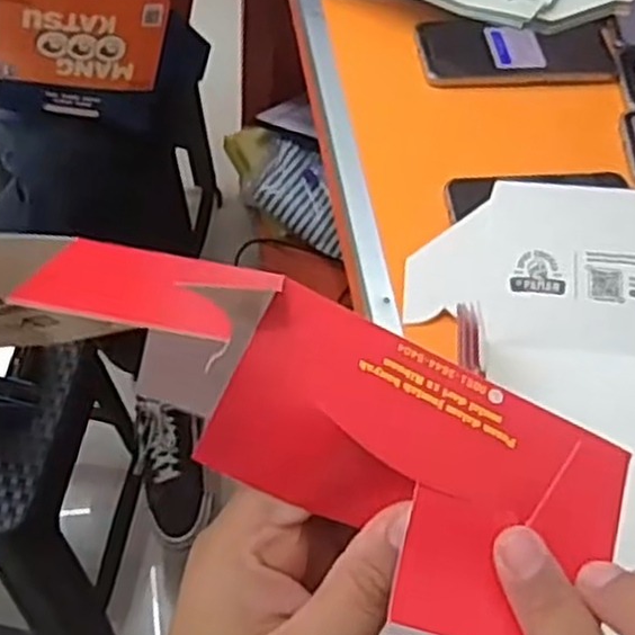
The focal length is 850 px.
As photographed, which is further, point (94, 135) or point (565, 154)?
point (94, 135)

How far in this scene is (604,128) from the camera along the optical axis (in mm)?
725

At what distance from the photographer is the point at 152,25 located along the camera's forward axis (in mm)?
873

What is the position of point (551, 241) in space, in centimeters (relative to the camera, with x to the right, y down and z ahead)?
(16.6, -5.5, 61.7)

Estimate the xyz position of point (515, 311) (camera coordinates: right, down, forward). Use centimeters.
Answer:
(13.9, -0.5, 60.8)

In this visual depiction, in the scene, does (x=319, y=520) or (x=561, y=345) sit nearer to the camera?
(x=319, y=520)

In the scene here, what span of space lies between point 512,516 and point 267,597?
69 mm

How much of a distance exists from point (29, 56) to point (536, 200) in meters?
0.548

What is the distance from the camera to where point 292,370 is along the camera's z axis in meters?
0.231

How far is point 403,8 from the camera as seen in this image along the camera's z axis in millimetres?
796

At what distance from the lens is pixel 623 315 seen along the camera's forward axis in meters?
0.611

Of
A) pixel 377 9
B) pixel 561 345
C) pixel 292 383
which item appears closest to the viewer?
pixel 292 383

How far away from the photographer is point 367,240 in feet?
2.104

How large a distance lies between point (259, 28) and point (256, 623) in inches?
54.62

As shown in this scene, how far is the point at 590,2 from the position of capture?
789 mm

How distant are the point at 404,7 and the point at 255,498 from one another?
664 millimetres

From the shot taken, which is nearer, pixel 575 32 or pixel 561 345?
pixel 561 345

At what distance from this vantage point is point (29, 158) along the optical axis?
3.134 feet

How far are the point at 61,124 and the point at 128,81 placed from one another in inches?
3.76

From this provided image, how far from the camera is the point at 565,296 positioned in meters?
0.611

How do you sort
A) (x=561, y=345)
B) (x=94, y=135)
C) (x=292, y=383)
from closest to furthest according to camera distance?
1. (x=292, y=383)
2. (x=561, y=345)
3. (x=94, y=135)

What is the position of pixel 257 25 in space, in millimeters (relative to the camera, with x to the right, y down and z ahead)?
(-106, -510, 1474)

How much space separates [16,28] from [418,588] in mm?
777
